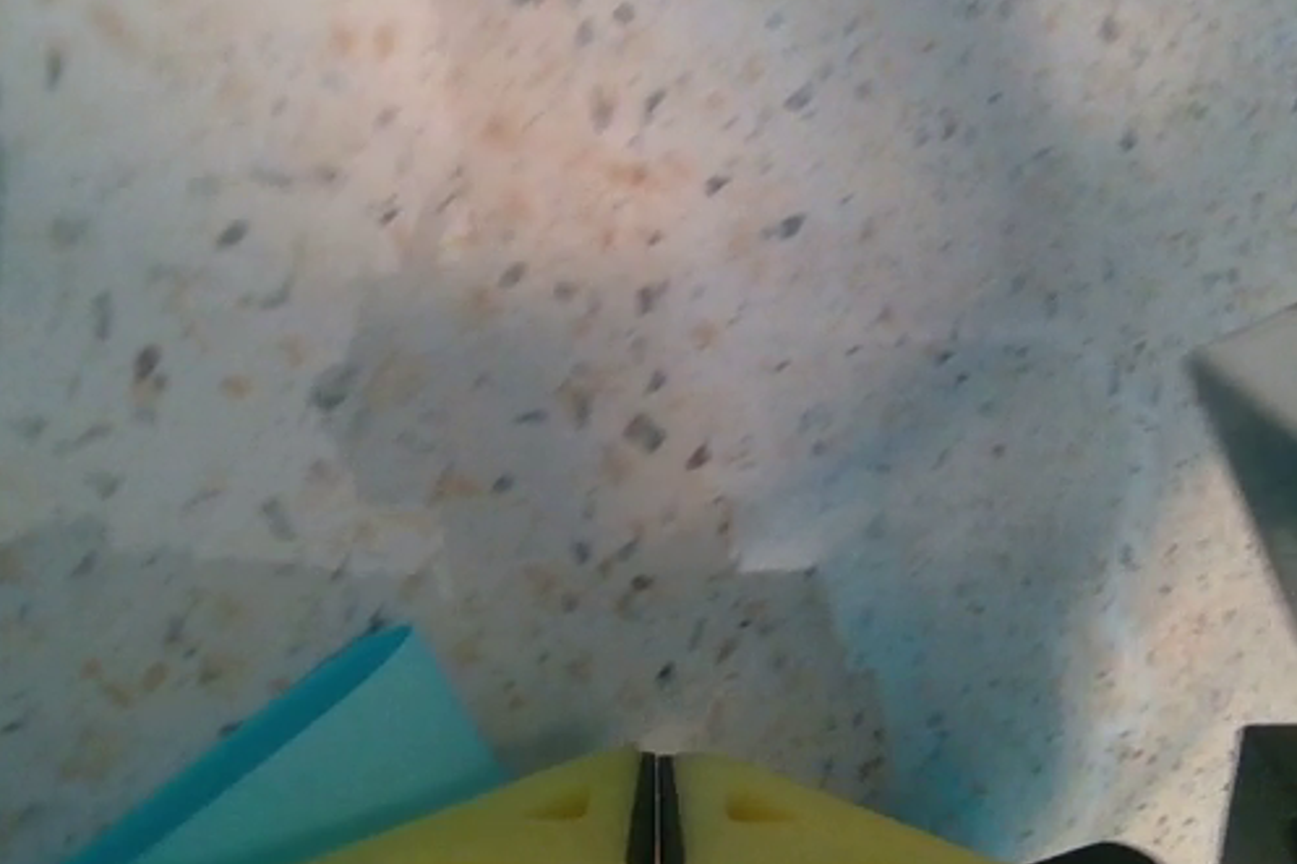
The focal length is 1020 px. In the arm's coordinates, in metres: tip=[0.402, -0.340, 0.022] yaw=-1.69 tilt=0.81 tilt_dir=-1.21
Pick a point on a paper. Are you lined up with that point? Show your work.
Paper: pixel (202, 820)
Going straight down, the gripper lands at: (601, 769)
Error right in the picture ~ -0.038 m
Error up in the picture ~ 0.009 m, after correcting for the viewing angle (in raw pixels, the point is below the landing spot)
Picture right, in the arm's axes = (cos(yaw), sin(yaw)) = (cos(-1.69), sin(-1.69)) = (-0.119, -0.993)
Picture up, in the arm's axes = (-sin(yaw), cos(yaw)) = (0.993, -0.119)
Move = error right * picture right + error up * picture up = -0.038 * (-0.119, -0.993) + 0.009 * (0.993, -0.119) = (0.013, 0.037) m
Goal = tip + move = (0.402, -0.340) + (0.013, 0.037) = (0.415, -0.303) m
Distance to move = sqrt(0.013**2 + 0.037**2) = 0.039 m
Lined up (within 0.02 m)? 0.039 >= 0.02, so no
